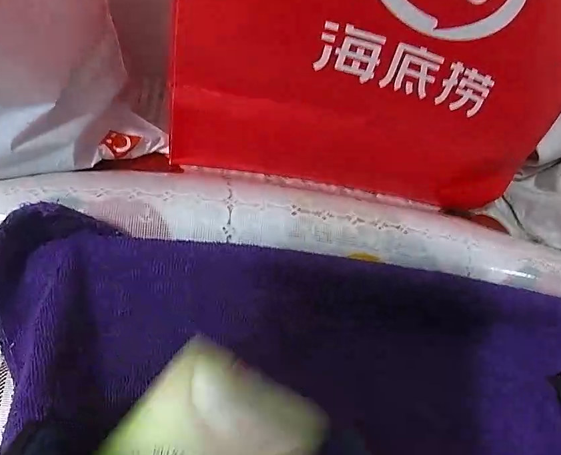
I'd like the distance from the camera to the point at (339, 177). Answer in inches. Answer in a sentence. The point at (339, 177) sits 9.5 inches from the camera.
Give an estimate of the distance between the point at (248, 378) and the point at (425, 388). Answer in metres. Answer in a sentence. In the real scene, the point at (248, 378) and the point at (425, 388) are separated by 0.095 metres, point to point.
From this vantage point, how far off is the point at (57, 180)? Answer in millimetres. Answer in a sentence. Relative to the camera, the point at (57, 180) sits at a depth of 166 millimetres.
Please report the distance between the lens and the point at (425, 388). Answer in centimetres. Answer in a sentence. The point at (425, 388) lies at roughly 17.7 centimetres from the camera.
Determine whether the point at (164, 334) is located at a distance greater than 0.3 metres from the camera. No
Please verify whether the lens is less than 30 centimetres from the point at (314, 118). Yes
